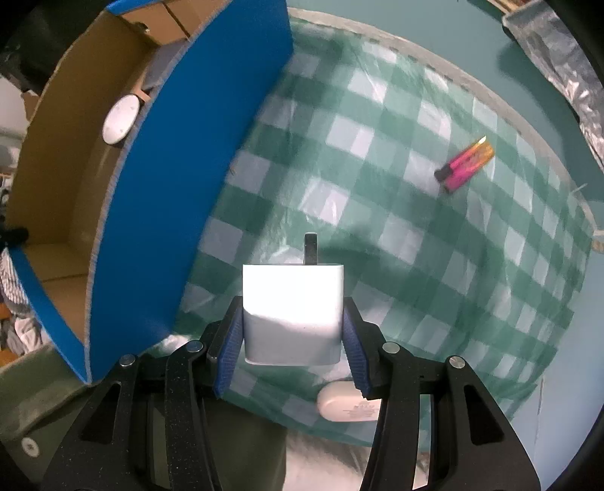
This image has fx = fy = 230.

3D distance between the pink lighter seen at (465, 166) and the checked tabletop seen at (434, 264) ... 9 centimetres.
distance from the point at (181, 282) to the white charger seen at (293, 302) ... 12 centimetres.
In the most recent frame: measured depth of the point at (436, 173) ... 16 centimetres.
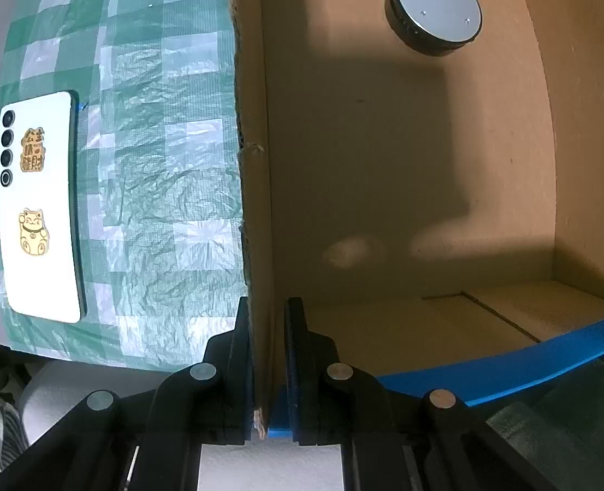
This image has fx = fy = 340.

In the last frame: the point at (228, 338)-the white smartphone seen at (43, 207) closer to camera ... The point at (228, 338).
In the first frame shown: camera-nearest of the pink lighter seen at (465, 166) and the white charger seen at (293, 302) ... The white charger.
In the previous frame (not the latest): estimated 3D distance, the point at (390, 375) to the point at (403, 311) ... 12 centimetres.
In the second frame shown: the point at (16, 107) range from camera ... 16 centimetres.
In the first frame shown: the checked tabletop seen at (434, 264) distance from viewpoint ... 16 centimetres.
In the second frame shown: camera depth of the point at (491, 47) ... 18 centimetres.
